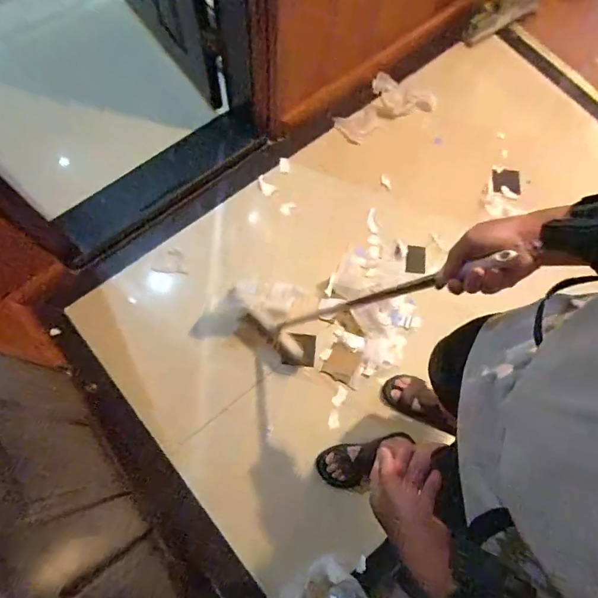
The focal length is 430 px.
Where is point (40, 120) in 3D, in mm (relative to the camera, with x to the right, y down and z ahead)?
(-963, -665, 1621)

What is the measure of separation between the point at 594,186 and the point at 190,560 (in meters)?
1.716

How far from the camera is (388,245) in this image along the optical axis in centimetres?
146.2

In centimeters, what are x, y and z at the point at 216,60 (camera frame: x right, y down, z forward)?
(-27.1, -78.0, 142.3)

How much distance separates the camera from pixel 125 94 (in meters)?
1.877

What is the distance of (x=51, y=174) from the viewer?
5.435ft

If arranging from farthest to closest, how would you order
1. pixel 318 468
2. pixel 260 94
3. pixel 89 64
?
pixel 89 64
pixel 260 94
pixel 318 468

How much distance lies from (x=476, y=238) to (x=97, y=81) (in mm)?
1872

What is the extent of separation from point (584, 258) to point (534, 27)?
1668 mm

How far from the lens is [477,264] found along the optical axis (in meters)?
0.536

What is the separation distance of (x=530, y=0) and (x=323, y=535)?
1.956m

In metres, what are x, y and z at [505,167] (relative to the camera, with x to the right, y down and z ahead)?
(0.747, -0.475, 1.571)

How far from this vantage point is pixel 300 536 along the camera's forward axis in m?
1.174

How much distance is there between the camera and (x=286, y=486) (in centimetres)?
123.5

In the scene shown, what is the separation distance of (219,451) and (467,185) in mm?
1208

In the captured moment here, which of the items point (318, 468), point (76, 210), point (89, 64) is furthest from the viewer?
point (89, 64)

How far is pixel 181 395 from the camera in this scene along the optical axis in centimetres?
135.9

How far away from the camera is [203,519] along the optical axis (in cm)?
115.0

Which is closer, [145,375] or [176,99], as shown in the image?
[145,375]

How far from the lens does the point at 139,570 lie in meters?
0.898

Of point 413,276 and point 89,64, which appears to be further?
point 89,64

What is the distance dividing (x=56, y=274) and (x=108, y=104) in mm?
963

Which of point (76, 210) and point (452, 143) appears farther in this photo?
point (452, 143)
